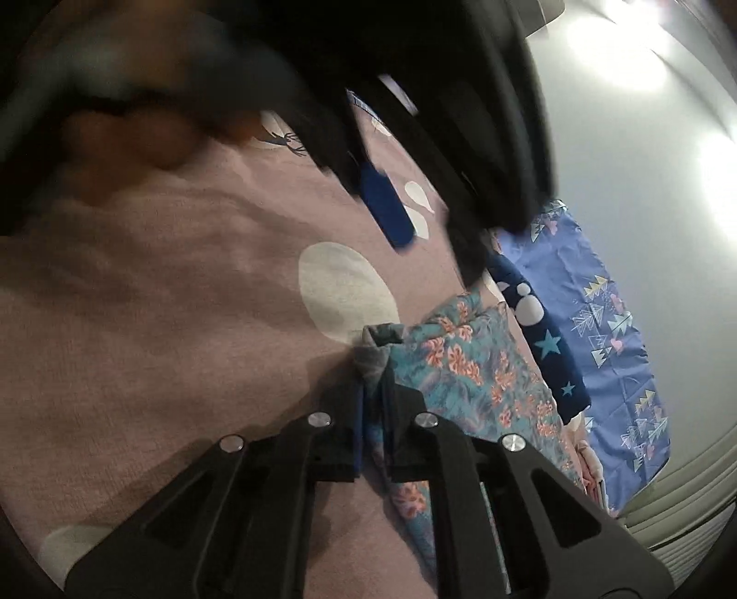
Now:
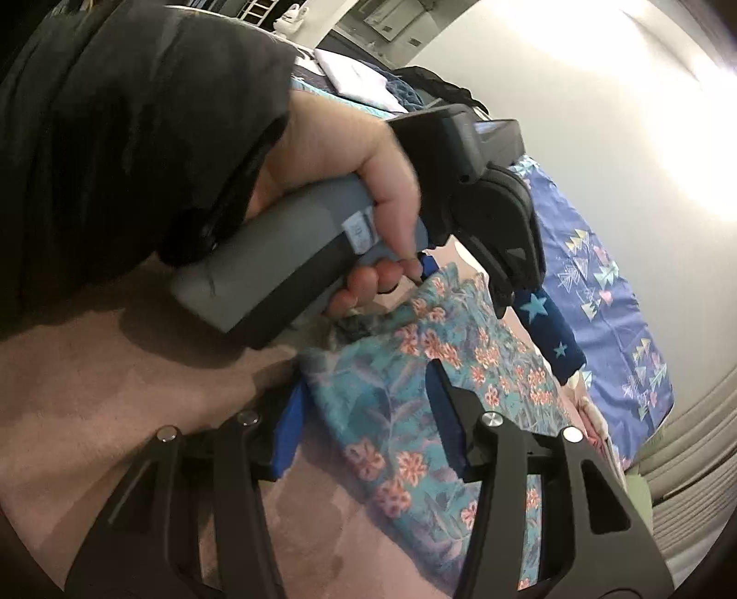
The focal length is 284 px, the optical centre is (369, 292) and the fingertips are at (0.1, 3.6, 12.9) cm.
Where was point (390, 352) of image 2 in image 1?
[415, 361]
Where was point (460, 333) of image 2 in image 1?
[484, 353]
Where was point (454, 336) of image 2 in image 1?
[479, 355]
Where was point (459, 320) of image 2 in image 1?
[484, 340]
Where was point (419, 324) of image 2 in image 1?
[447, 338]
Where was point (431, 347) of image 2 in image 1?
[455, 361]
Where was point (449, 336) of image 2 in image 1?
[475, 354]
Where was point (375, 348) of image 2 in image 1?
[401, 355]
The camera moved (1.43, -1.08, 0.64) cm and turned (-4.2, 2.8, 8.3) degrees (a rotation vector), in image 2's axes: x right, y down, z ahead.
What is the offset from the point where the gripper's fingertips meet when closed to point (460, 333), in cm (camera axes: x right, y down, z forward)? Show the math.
Same point in image 1: (484, 353)
Lens distortion: small
With the camera's turn undone = (484, 353) rotated by (4.2, -2.8, -8.3) degrees = (473, 315)
Parallax in y = 315 − 333 = -18 px
Pixels from centre = 315 − 292 = 23 px
Depth = (focal length × move down − pixels from centre × move ahead) / parallax = (284 × (-1.08) − 23 × 0.64) / (-18) = (-306.72 − 14.72) / (-18) = -321.44 / (-18) = 17.9 cm
Right of the camera ≈ 6.0 cm
Down from the camera ≈ 2.7 cm
Offset = (right, down, depth) − fingertips = (6.0, 2.7, 17.9) − (0.1, 3.6, 12.9) = (5.9, -0.9, 5.0) cm
Between the fingers? no
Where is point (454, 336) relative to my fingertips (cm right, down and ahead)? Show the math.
Same point in image 1: (479, 355)
Lens distortion: small
With the camera's turn undone = (479, 355) rotated by (4.2, -2.8, -8.3) degrees = (468, 318)
Parallax in y = 318 − 336 = -18 px
Pixels from centre = 318 − 292 = 26 px
Depth = (focal length × move down − pixels from centre × move ahead) / parallax = (284 × (-1.08) − 26 × 0.64) / (-18) = (-306.72 − 16.64) / (-18) = -323.36 / (-18) = 18.0 cm
Right of the camera ≈ 5.6 cm
Down from the camera ≈ 2.9 cm
Offset = (right, down, depth) − fingertips = (5.6, 2.9, 18.0) − (0.1, 3.6, 12.9) = (5.5, -0.7, 5.1) cm
Between the fingers? no
